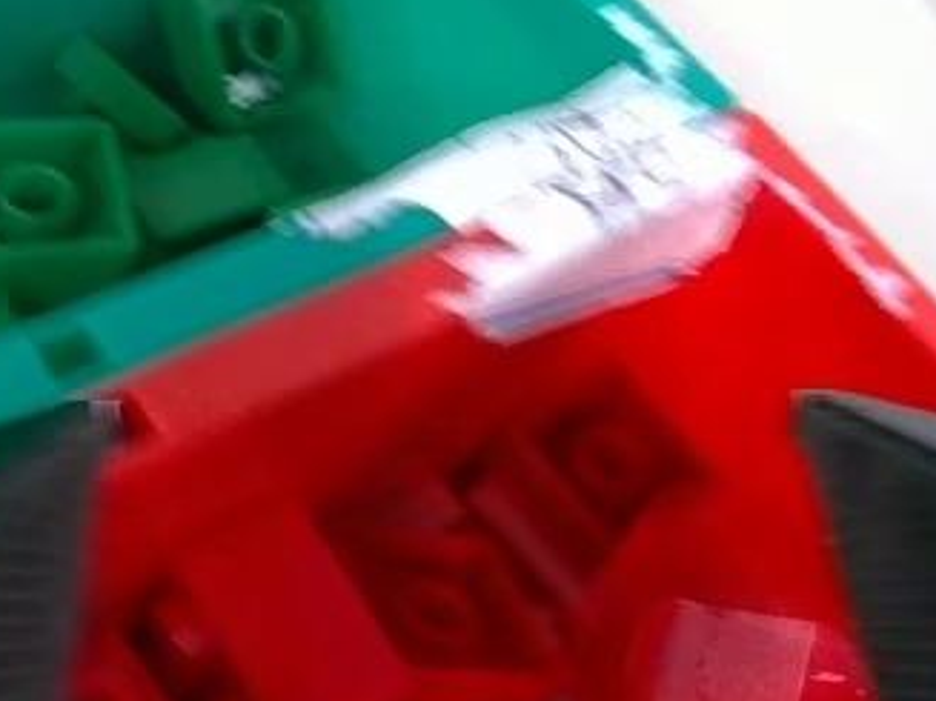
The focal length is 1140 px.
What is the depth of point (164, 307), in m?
0.136
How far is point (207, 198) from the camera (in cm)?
22.3
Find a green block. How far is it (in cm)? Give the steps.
Location: (93, 72)
Opposite edges: (64, 51), (172, 145)
Apparent span = √((172 − 64)² + (145 − 51)²) = 143 px
Physical span ≈ 2.9 cm
Distance = focal length × physical span / apparent span = 1140 × 2.9 / 143 = 23.1 cm
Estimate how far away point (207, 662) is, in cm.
14.9
